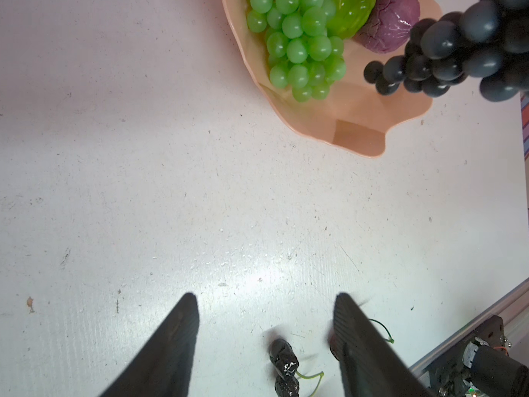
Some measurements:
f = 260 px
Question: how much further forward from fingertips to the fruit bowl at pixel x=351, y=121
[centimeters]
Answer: 20.1 cm forward.

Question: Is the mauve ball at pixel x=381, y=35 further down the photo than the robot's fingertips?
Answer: No.

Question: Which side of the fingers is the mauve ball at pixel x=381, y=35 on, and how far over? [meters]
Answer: Roughly 0.124 m to the right.

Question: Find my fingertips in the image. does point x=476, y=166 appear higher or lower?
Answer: In the image, point x=476, y=166 appears higher than the fingertips.

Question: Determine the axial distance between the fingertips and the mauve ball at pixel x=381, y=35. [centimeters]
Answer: Roughly 22.7 cm.

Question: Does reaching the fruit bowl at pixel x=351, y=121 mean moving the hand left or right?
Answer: It's right for the fruit bowl at pixel x=351, y=121.

